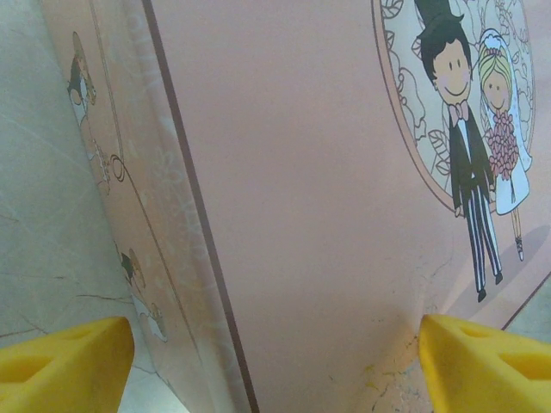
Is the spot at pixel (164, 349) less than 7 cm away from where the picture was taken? no
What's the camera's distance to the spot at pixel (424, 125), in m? 0.097
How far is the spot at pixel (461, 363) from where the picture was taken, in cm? 7.3
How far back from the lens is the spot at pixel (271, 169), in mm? 69
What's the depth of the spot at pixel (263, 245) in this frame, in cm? 6.8
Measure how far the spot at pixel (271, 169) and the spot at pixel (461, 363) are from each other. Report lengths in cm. 5.9
